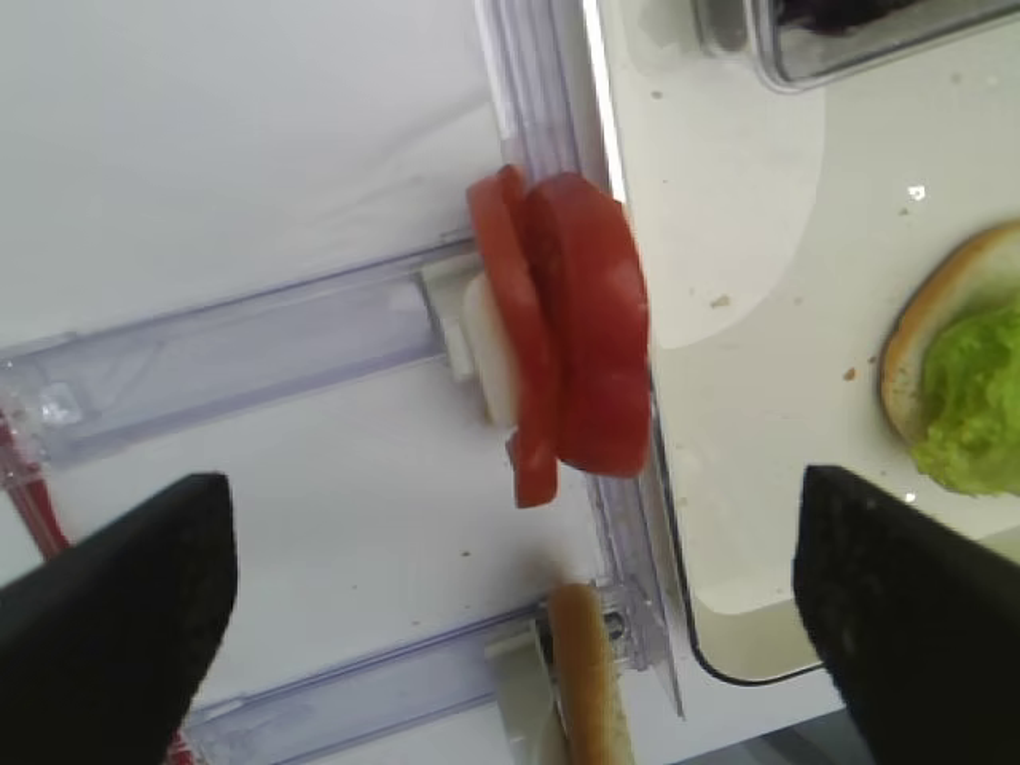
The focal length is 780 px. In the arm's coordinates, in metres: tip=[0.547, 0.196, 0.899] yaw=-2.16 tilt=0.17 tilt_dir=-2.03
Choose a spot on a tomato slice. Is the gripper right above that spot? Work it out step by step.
Tomato slice: at (498, 195)
Where the gripper would land: (460, 355)
Error right in the picture ≈ 0.012 m
Error up in the picture ≈ 0.037 m
Picture right, in the arm's axes = (cos(yaw), sin(yaw)) = (cos(-2.16), sin(-2.16)) = (-0.556, -0.831)
Picture up, in the arm's axes = (-sin(yaw), cos(yaw)) = (0.831, -0.556)
Move = error right × picture right + error up × picture up = 0.012 × (-0.556, -0.831) + 0.037 × (0.831, -0.556) = (0.024, -0.031) m
Goal = tip + move = (0.547, 0.196) + (0.024, -0.031) = (0.571, 0.165) m
Length of the move = √(0.024² + (-0.031)²) = 0.039 m
Lined up (within 0.02 m)? 0.039 ≥ 0.02, so no
